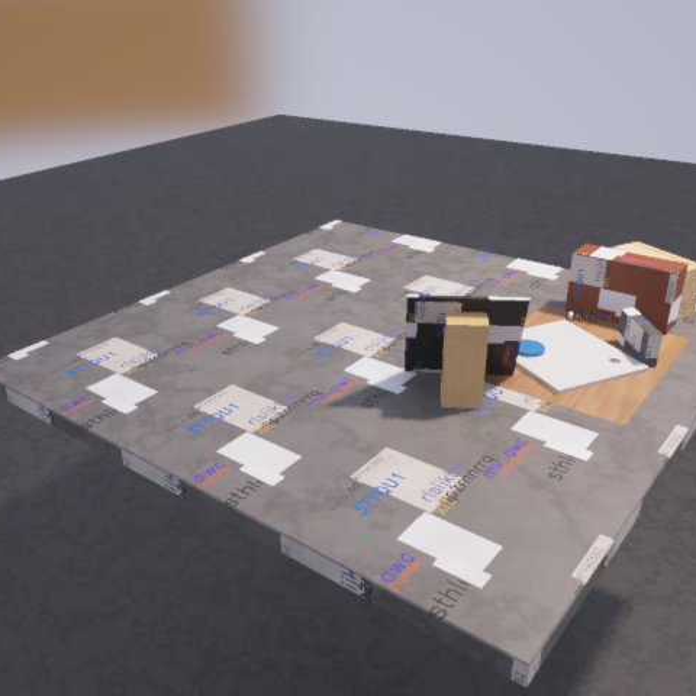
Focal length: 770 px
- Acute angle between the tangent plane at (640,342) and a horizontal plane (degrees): 89
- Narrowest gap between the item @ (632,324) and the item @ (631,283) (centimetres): 5
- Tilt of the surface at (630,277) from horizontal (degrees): 90
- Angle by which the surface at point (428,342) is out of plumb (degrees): 25
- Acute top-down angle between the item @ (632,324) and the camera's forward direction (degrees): 6
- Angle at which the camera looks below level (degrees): 27
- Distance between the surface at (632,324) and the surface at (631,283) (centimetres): 11
